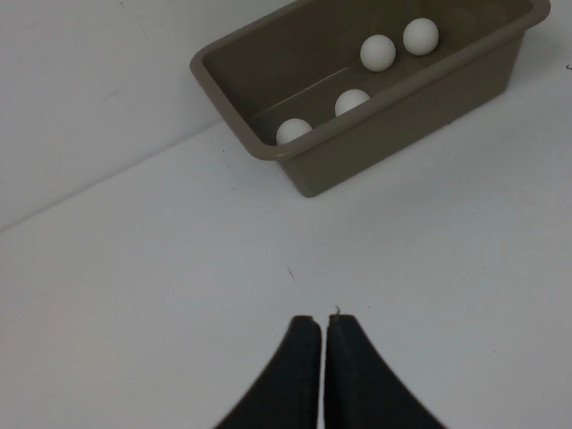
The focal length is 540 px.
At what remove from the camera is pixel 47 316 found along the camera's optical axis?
0.508 metres

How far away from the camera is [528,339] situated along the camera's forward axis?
36.5 centimetres

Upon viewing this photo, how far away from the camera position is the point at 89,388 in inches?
17.34

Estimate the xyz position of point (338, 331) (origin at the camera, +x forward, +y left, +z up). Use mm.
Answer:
(104, -10, -23)

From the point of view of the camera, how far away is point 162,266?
512 mm

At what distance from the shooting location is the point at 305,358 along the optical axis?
9.3 cm

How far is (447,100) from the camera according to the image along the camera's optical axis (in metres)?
0.496

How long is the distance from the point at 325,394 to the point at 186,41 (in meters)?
0.525

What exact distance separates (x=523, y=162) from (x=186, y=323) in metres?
0.327

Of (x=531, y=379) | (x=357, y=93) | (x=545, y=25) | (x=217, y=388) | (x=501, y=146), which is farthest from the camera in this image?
(x=545, y=25)

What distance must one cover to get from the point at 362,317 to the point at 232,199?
200 mm

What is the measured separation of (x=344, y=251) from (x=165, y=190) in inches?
8.88

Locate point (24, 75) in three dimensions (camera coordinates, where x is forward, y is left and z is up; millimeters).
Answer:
(529, 249, 132)

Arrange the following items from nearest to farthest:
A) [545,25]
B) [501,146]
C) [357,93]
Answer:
[501,146]
[357,93]
[545,25]

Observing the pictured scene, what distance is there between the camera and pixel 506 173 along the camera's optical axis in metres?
0.471

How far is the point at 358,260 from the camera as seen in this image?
452mm

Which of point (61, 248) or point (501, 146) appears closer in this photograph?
point (501, 146)

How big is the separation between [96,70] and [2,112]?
0.325ft

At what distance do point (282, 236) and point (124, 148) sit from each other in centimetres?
23.8

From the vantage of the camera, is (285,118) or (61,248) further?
(285,118)

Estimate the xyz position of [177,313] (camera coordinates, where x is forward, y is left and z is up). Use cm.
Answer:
(46.8, 9.3, -8.5)

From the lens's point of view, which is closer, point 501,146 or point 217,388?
point 217,388

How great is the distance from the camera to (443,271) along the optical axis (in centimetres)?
42.2
